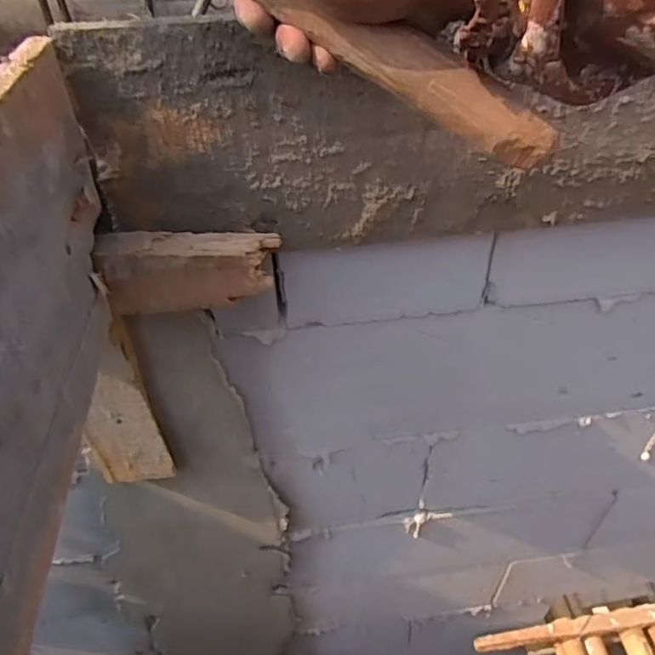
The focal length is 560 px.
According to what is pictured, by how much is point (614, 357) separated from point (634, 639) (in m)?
0.935

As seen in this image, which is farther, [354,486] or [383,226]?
[354,486]

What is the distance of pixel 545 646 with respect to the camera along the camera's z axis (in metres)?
1.195

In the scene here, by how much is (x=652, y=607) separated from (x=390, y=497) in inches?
34.36

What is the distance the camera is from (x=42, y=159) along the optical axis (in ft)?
1.011

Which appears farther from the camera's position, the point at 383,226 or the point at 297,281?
the point at 297,281

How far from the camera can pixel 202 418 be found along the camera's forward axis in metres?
0.597

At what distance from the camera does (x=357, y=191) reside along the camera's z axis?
419 mm

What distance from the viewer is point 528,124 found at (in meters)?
0.260

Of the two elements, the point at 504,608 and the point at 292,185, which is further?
the point at 504,608

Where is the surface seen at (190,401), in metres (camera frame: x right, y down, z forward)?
(-0.141, 0.075, 0.569)

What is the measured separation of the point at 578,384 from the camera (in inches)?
25.53

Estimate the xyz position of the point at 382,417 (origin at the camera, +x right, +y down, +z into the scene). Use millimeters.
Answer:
(65, 106, 656)

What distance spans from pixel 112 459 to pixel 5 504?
1.261 ft

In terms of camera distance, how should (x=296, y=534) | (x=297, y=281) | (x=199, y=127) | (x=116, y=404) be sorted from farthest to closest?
(x=296, y=534)
(x=116, y=404)
(x=297, y=281)
(x=199, y=127)

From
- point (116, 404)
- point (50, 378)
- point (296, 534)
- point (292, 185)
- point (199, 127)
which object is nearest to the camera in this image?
point (50, 378)

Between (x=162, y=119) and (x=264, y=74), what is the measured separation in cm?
7.3

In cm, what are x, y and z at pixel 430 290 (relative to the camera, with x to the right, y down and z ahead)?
(9.6, -3.5, 52.1)

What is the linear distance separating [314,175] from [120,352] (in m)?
0.245

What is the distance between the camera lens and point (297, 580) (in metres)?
0.911

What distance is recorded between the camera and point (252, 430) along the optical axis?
0.634m

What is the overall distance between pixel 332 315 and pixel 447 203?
0.155m

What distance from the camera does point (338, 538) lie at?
2.749ft
